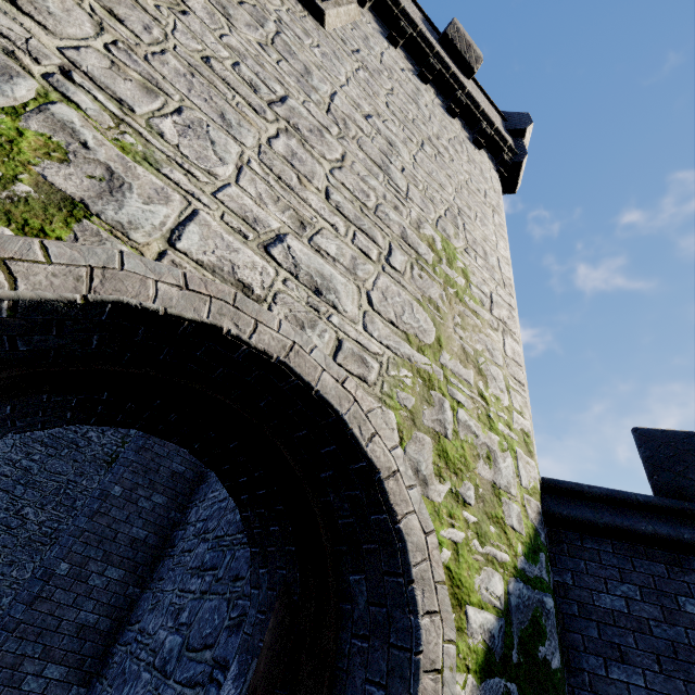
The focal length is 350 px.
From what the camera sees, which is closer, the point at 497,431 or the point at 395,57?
the point at 497,431

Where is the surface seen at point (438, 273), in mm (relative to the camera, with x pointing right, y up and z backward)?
(1090, 894, -4176)

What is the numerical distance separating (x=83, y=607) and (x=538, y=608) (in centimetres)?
805

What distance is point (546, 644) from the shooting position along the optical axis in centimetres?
259

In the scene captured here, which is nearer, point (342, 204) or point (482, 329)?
point (342, 204)

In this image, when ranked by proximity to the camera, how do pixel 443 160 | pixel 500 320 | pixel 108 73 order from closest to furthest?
pixel 108 73
pixel 500 320
pixel 443 160

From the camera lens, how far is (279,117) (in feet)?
11.2

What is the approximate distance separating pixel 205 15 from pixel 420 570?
505 cm

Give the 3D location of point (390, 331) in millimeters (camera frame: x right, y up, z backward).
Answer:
(377, 138, -3051)

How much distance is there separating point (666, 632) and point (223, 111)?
576 cm

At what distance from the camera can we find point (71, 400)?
2.49m

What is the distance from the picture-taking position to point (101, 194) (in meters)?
1.91

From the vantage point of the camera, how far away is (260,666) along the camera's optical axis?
240 cm

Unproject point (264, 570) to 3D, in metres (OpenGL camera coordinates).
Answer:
(-0.76, -2.04, -3.18)

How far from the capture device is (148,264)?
177 centimetres

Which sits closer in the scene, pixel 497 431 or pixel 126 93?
pixel 126 93

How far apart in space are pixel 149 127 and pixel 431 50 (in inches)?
360

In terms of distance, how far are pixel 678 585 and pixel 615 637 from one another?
2.66 ft

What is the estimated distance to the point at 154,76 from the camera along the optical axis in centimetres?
257

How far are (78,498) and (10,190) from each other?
18.1 m

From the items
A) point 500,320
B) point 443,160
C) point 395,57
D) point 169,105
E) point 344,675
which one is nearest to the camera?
point 344,675

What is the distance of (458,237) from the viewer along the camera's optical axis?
5152mm

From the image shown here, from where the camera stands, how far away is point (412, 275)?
3744 millimetres
